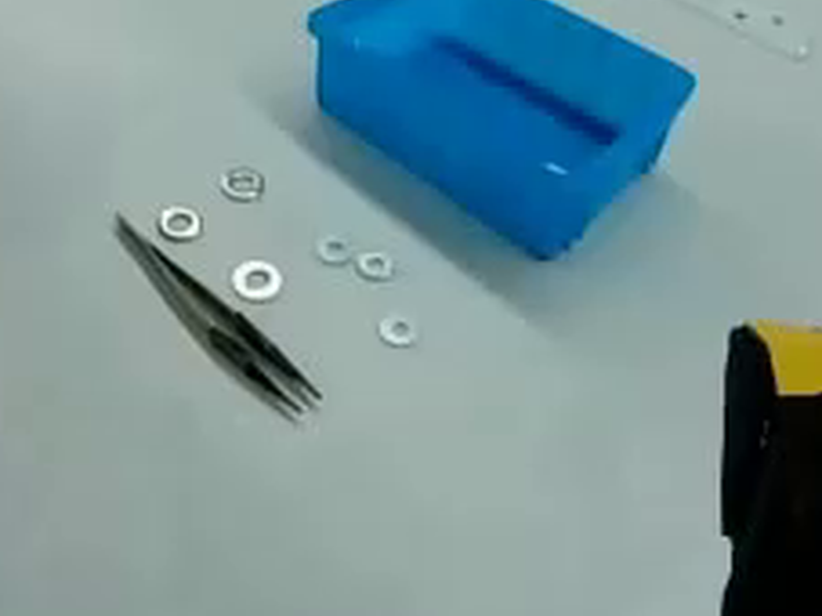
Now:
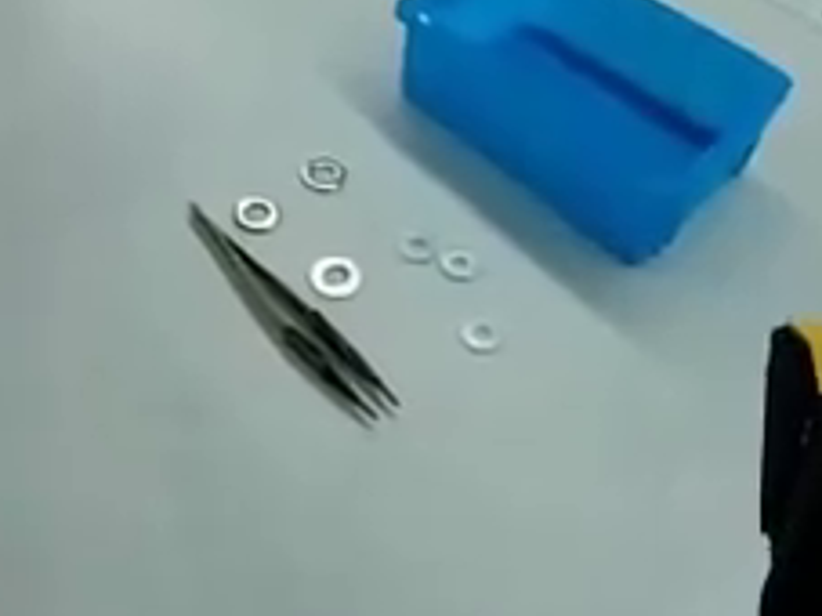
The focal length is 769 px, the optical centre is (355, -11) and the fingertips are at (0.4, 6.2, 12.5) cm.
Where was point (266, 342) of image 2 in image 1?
[193, 344]
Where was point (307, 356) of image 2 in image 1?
[231, 355]
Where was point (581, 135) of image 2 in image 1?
[490, 136]
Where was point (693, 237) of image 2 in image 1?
[603, 232]
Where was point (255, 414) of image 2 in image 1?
[184, 415]
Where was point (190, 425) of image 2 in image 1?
[122, 427]
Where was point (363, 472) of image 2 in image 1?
[291, 468]
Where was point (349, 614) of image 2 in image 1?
[282, 604]
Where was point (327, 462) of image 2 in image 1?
[256, 459]
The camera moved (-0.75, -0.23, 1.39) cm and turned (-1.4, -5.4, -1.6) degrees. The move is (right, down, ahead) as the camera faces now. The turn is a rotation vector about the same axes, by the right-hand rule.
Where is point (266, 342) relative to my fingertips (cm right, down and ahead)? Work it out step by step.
Same point in image 1: (193, 344)
Lens distortion: too large to triangulate
Depth ≈ 25.7 cm
Right of the camera ≈ -3.2 cm
Down from the camera ≈ 12.8 cm
Offset = (right, down, depth) - fingertips = (-3.2, 12.8, 25.7) - (0.4, 6.2, 12.5) = (-3.6, 6.6, 13.2) cm
If I closed now, would that point be between the fingertips? no
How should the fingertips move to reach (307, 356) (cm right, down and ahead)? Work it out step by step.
Same point in image 1: (231, 355)
Lens distortion: too large to triangulate
Depth ≈ 25.3 cm
Right of the camera ≈ -1.7 cm
Down from the camera ≈ 13.2 cm
Offset = (right, down, depth) - fingertips = (-1.7, 13.2, 25.3) - (0.4, 6.2, 12.5) = (-2.1, 7.0, 12.8) cm
If I closed now, would that point be between the fingertips? no
